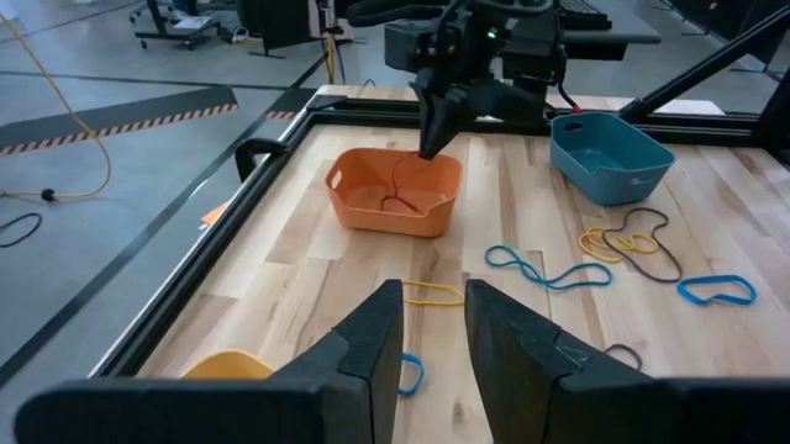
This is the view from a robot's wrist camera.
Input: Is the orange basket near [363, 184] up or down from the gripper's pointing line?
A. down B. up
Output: A. down
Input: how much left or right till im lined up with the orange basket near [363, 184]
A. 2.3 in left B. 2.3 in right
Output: A. 2.3 in left
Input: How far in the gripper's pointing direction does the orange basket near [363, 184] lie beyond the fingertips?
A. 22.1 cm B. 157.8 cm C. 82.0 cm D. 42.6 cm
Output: D. 42.6 cm
